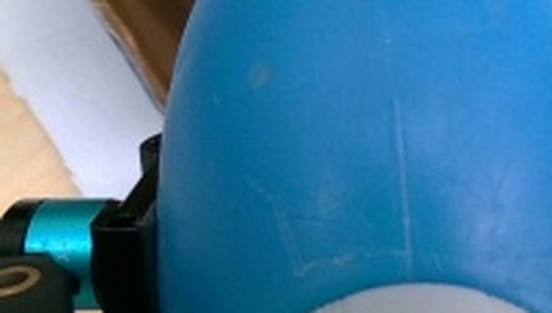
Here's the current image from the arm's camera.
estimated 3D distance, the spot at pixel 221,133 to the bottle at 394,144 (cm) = 2.2
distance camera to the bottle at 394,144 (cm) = 7.1
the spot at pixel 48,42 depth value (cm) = 40.9
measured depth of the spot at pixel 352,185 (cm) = 7.0
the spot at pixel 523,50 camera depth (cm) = 7.6
